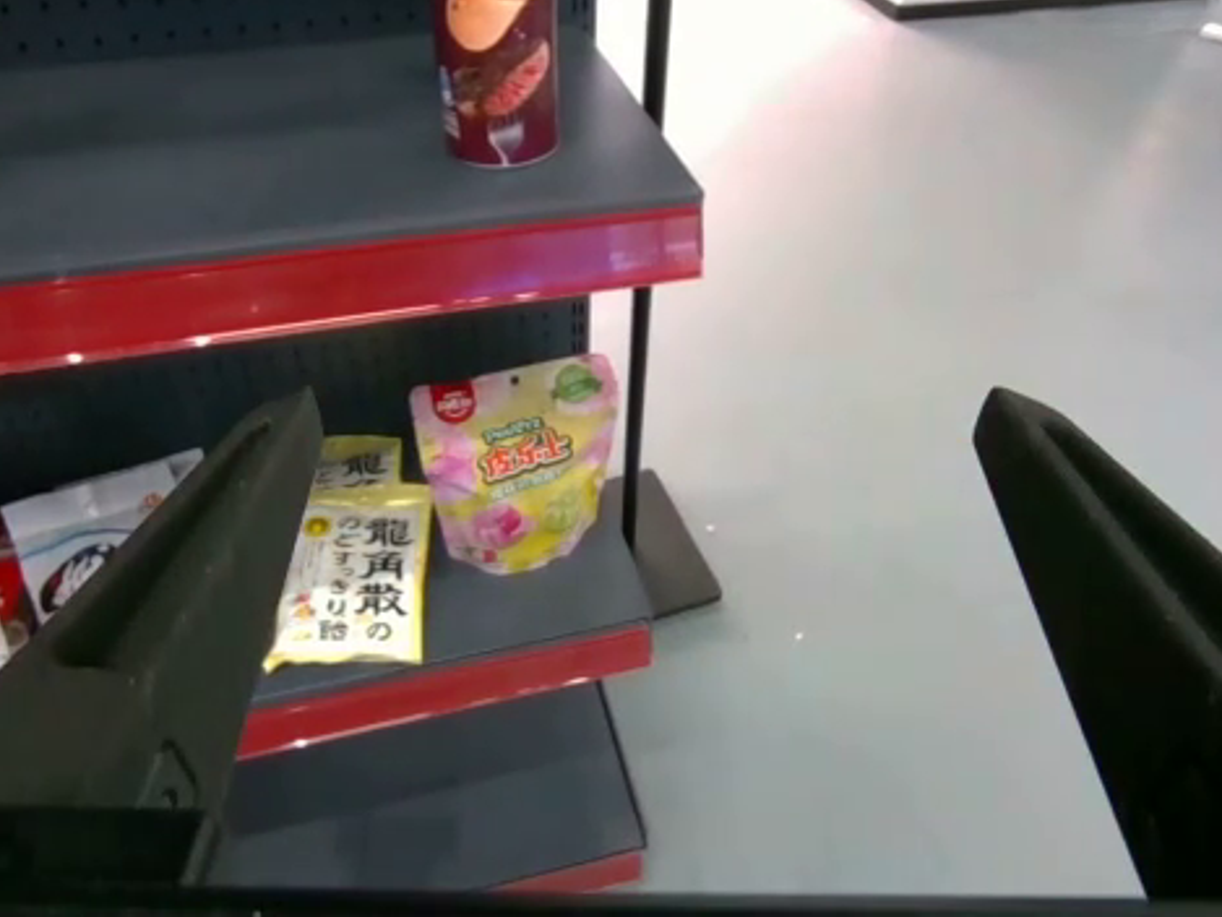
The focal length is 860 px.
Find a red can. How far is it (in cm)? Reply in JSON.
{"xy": [514, 126], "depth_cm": 48.5}
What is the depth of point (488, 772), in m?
1.14
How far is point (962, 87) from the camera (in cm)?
303.9
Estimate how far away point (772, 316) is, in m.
2.08
